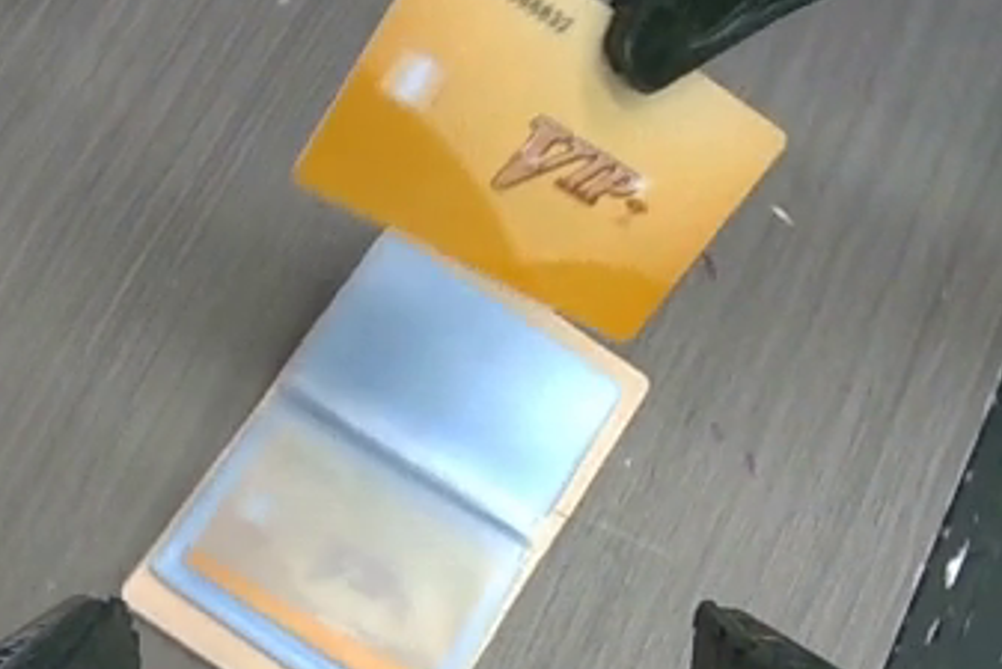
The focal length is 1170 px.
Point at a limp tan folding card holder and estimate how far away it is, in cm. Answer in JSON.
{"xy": [343, 566], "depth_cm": 36.4}
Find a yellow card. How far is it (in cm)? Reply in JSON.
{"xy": [480, 129], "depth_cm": 20.8}
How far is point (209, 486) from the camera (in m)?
0.367
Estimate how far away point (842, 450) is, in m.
0.400
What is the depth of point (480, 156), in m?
0.210
